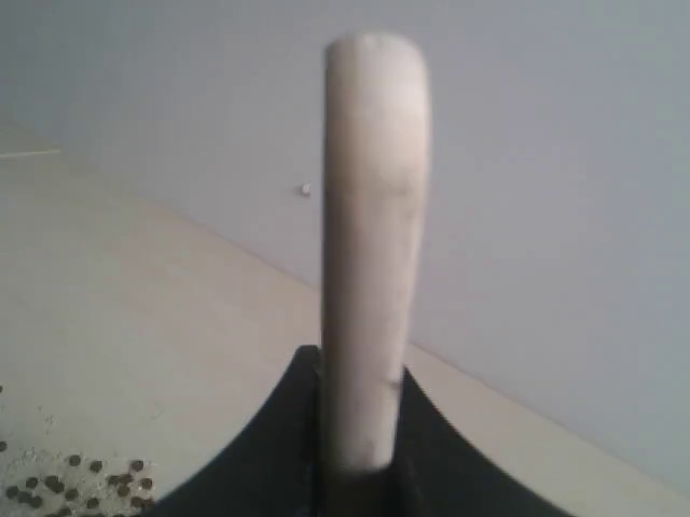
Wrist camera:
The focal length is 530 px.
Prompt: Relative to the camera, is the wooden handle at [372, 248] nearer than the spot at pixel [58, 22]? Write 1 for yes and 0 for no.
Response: 1

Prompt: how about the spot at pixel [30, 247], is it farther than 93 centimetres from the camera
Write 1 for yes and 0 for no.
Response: 0

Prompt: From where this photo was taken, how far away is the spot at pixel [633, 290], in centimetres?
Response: 48.3 centimetres.

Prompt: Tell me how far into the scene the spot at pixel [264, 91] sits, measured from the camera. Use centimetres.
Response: 66.2 centimetres.

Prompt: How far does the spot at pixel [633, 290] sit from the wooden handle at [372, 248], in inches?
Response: 19.3 inches.

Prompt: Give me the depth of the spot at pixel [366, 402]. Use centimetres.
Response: 7.7 centimetres.

